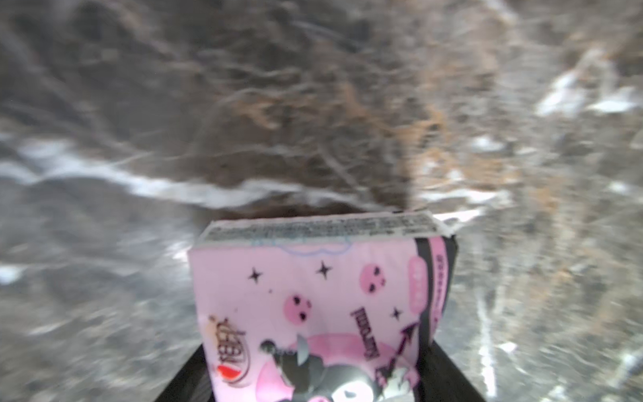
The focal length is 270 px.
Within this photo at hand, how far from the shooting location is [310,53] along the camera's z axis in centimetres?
7.5

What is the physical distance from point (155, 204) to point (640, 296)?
258mm

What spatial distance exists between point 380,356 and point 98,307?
9.5cm

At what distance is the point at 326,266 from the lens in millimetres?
72

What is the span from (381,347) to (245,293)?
0.133 ft

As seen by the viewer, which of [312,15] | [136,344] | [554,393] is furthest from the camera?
[554,393]

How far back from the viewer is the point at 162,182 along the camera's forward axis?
82 mm

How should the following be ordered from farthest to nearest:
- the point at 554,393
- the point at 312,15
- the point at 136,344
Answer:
1. the point at 554,393
2. the point at 136,344
3. the point at 312,15

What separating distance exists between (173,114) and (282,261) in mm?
49

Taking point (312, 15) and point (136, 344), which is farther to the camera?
point (136, 344)

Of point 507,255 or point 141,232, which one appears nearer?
point 141,232

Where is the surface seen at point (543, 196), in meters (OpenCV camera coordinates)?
(0.095, -0.002, 0.113)

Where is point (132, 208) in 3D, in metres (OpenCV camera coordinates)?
(-0.058, 0.002, 0.083)

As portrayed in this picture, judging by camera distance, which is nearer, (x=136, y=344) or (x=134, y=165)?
(x=134, y=165)

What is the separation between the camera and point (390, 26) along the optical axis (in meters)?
0.076

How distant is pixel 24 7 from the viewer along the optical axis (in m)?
0.061

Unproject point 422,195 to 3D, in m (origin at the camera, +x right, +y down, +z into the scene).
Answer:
(0.038, -0.002, 0.101)

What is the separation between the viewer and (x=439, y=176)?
99 millimetres

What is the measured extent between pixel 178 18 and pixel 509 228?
0.139m

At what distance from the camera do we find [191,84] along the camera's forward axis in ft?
0.240

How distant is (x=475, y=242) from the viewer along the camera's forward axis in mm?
115

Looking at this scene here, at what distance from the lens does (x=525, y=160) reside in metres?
0.104

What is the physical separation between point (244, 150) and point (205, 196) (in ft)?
0.061
